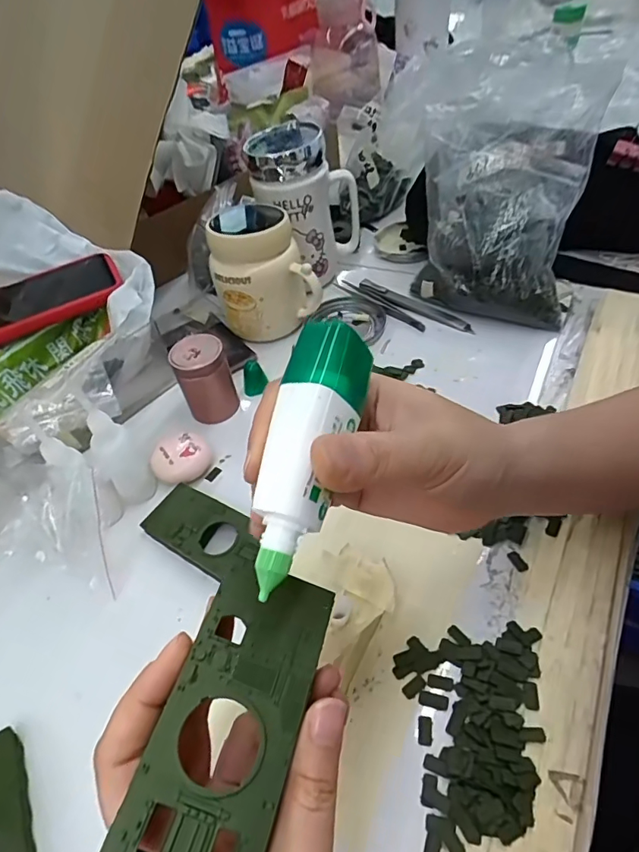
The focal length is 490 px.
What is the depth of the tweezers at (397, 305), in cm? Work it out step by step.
Edges: (336, 282), (473, 330)
Physical span across the view ≈ 14.8 cm
Span in the image = √((473 − 336)² + (330 − 282)²) = 145 px
Depth = focal length × physical span / span in the image = 490 × 14.8 / 145 = 50.0 cm
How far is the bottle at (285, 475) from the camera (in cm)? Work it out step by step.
Edges: (341, 320), (261, 602)
Physical span across the view ≈ 10.5 cm
Span in the image = √((341 − 261)² + (602 − 320)²) = 293 px
Depth = focal length × physical span / span in the image = 490 × 10.5 / 293 = 17.6 cm
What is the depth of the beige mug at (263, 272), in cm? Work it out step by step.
Edges: (242, 204), (282, 339)
Physical span across the view ≈ 13.7 cm
Span in the image = √((282 − 242)² + (339 − 204)²) = 141 px
Depth = focal length × physical span / span in the image = 490 × 13.7 / 141 = 47.6 cm
